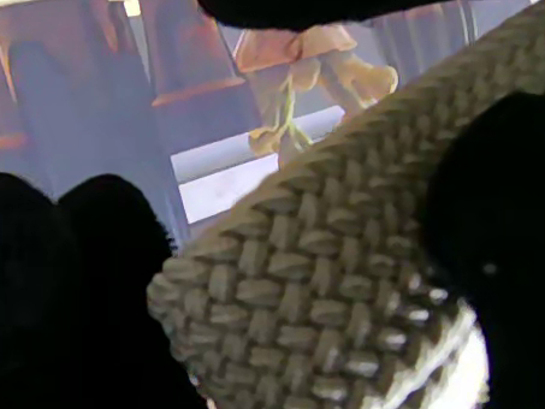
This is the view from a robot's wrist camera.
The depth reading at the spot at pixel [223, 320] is 8.6 centimeters.
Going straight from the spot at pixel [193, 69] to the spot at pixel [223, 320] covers 36.9 centimeters.
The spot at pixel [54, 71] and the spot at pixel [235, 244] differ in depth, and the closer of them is the spot at pixel [235, 244].
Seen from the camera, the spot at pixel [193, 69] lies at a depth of 43.7 centimeters.
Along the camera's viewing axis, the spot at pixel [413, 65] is 58.5 centimeters out.
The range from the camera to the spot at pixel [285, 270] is 8.6 centimeters.
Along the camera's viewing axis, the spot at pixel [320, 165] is 9.3 centimeters out.
